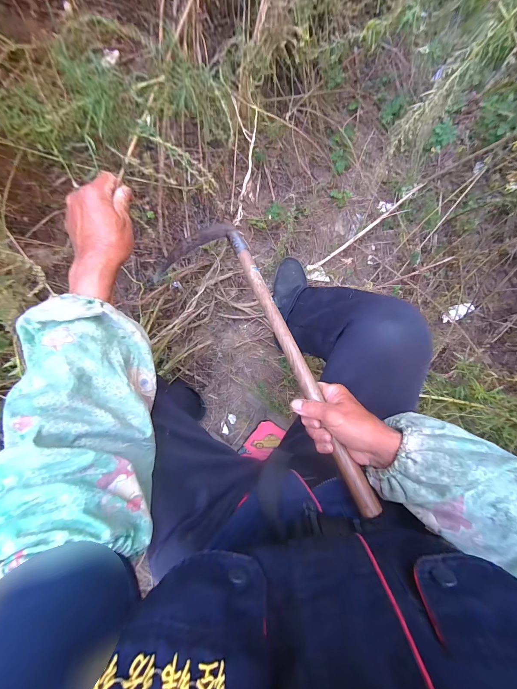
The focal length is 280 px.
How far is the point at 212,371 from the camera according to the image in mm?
842

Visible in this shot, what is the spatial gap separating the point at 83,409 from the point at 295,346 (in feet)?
0.91

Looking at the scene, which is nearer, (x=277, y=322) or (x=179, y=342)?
(x=277, y=322)

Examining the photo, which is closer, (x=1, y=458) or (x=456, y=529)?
(x=1, y=458)

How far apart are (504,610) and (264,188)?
2.966 feet

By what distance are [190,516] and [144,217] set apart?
0.72 metres

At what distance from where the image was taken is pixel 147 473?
33.3 cm

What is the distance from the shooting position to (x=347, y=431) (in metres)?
0.34

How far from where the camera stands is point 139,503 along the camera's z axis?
26.7 centimetres

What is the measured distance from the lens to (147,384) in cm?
35.8

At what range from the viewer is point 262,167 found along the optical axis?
0.79 m

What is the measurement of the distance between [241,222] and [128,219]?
18.91 inches

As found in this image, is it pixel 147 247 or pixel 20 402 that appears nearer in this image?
pixel 20 402

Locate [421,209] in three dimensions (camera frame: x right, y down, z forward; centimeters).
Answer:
(49.6, -41.1, 82.6)

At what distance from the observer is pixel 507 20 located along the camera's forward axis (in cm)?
37.8

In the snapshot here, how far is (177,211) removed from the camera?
77.2 centimetres

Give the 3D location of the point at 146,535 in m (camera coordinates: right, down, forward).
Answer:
(-0.105, 0.179, 0.266)

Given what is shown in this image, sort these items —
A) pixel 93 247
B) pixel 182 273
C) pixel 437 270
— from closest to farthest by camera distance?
pixel 93 247
pixel 182 273
pixel 437 270

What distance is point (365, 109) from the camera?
0.79m

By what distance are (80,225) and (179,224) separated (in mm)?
468

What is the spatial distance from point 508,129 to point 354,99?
1.308ft

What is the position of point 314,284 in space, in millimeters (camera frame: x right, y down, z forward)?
(173, -188, 853)

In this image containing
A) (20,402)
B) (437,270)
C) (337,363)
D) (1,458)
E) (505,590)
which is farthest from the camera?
(437,270)
